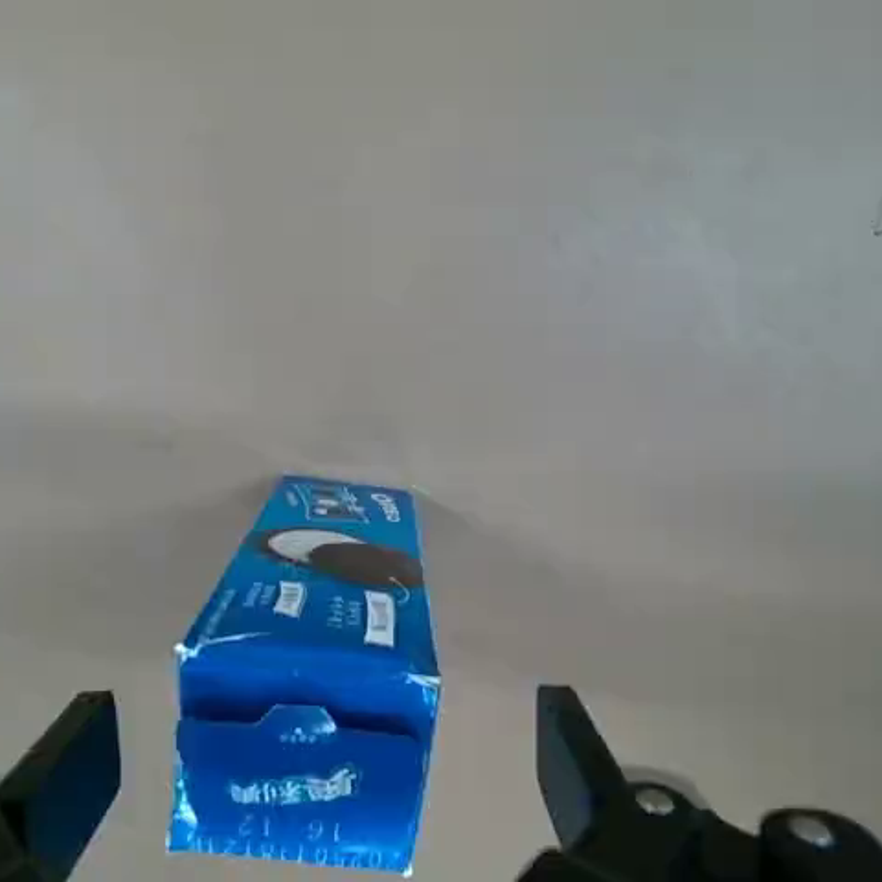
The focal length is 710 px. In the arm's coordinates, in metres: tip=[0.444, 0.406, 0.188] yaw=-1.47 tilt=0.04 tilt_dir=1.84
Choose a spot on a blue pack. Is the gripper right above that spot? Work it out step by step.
Blue pack: pixel (307, 656)
Going straight down, the gripper lands at: (336, 684)
Offset right in the image ~ -0.006 m
Offset up in the image ~ 0.006 m
Image right, in the arm's axes = (cos(yaw), sin(yaw)) = (cos(-1.47), sin(-1.47)) = (0.101, -0.995)
Image up, in the arm's axes = (-sin(yaw), cos(yaw)) = (0.995, 0.101)
Move = offset right * image right + offset up * image up = -0.006 * (0.101, -0.995) + 0.006 * (0.995, 0.101) = (0.005, 0.007) m
Goal = tip + move = (0.444, 0.406) + (0.005, 0.007) = (0.449, 0.413) m
Distance to move = sqrt(0.005**2 + 0.007**2) = 0.009 m
Lined up (within 0.02 m)? 0.009 < 0.02, so yes
